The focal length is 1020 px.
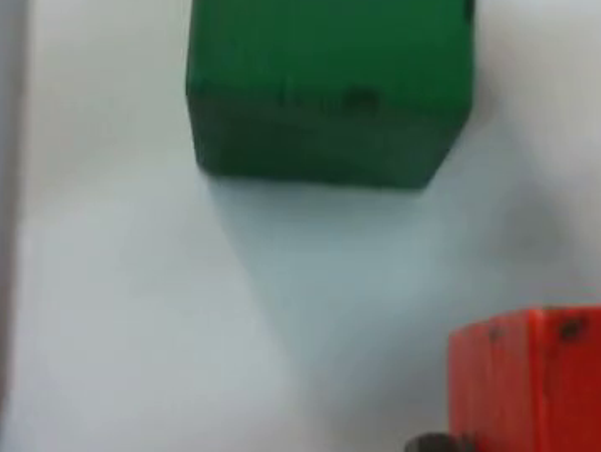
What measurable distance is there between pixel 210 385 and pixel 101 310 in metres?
0.027

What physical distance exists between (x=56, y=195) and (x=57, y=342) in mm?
31

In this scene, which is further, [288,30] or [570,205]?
[570,205]

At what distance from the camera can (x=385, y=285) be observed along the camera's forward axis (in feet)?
0.701

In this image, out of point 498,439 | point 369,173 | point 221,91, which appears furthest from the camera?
point 369,173

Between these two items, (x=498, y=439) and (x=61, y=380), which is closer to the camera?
(x=498, y=439)

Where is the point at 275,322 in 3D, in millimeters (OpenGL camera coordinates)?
(-5, -20, -211)

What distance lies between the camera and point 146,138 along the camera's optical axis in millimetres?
219

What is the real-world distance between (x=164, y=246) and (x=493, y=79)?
3.19 inches

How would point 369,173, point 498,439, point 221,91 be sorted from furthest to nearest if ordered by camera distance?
point 369,173
point 221,91
point 498,439

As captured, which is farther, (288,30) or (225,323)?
(225,323)

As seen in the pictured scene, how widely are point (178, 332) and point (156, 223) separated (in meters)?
0.024

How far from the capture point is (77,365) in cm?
20.7

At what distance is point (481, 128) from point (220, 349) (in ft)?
0.244

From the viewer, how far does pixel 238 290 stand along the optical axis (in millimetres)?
212

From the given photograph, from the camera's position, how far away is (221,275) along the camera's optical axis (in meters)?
0.213

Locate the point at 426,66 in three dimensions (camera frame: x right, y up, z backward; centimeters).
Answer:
(2.1, 2.7, -17.2)

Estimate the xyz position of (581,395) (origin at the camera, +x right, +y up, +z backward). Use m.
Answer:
(0.024, -0.014, -0.086)

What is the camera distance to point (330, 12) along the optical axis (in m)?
0.173

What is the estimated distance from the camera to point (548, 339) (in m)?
0.087

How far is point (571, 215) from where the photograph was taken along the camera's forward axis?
0.720 feet

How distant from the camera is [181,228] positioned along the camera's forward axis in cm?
21.5

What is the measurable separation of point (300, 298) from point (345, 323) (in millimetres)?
11
